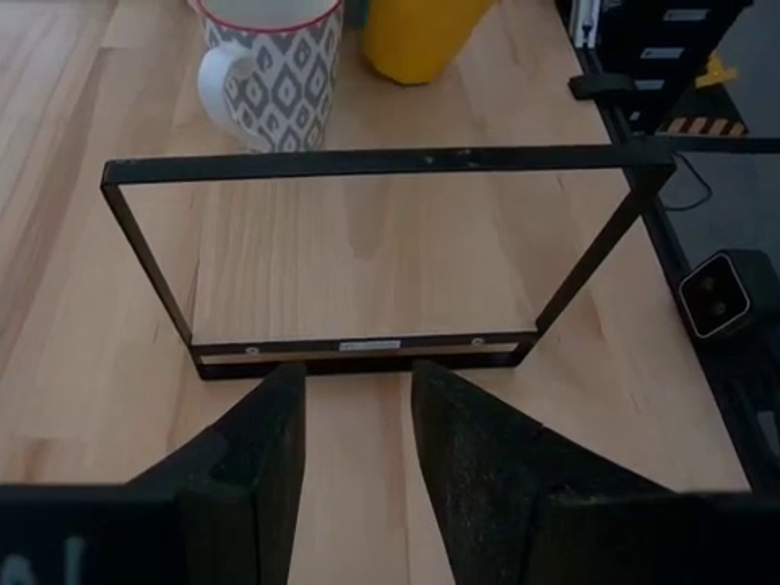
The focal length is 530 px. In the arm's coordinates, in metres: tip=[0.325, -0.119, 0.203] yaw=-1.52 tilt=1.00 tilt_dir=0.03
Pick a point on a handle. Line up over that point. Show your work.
Handle: pixel (226, 64)
Going straight down, the gripper lands at: (329, 571)
Offset right in the image ≈ -0.058 m
Offset up in the image ≈ 0.218 m
Image right, in the arm's axes = (cos(yaw), sin(yaw)) = (cos(-1.52), sin(-1.52)) = (0.051, -0.999)
Image up, in the arm's axes = (-sin(yaw), cos(yaw)) = (0.999, 0.051)
Move = offset right × image right + offset up × image up = -0.058 × (0.051, -0.999) + 0.218 × (0.999, 0.051) = (0.215, 0.069) m
Target = tip + move = (0.325, -0.119) + (0.215, 0.069) = (0.540, -0.050) m
Distance to move = √(0.215² + 0.069²) = 0.226 m
Lined up before moving (within 0.02 m)? 0.226 ≥ 0.02, so no
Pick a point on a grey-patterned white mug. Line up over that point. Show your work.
Grey-patterned white mug: pixel (273, 38)
Going straight down, the gripper lands at: (329, 571)
Offset right in the image ≈ -0.032 m
Offset up in the image ≈ 0.229 m
Image right, in the arm's axes = (cos(yaw), sin(yaw)) = (cos(-1.52), sin(-1.52)) = (0.051, -0.999)
Image up, in the arm's axes = (-sin(yaw), cos(yaw)) = (0.999, 0.051)
Move = offset right × image right + offset up × image up = -0.032 × (0.051, -0.999) + 0.229 × (0.999, 0.051) = (0.227, 0.044) m
Target = tip + move = (0.325, -0.119) + (0.227, 0.044) = (0.552, -0.075) m
Distance to move = √(0.227² + 0.044²) = 0.231 m
Lined up before moving (within 0.02 m)? 0.231 ≥ 0.02, so no
